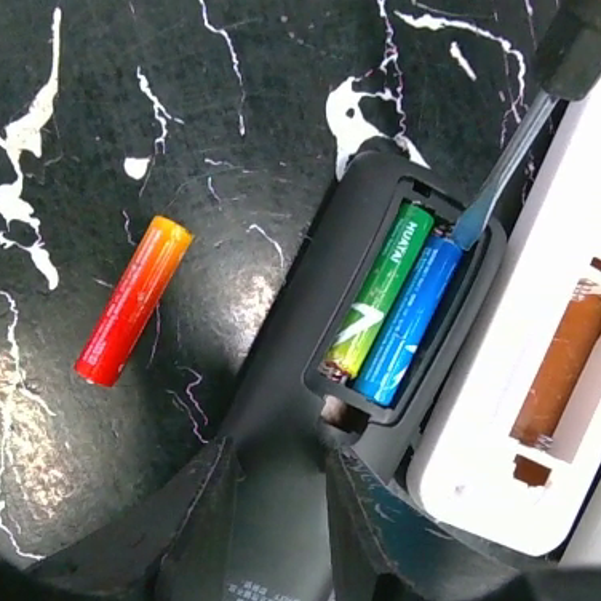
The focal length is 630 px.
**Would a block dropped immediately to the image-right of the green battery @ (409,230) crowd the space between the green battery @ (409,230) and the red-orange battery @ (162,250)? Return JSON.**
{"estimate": "no"}

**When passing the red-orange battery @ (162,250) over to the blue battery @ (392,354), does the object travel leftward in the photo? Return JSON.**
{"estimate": "no"}

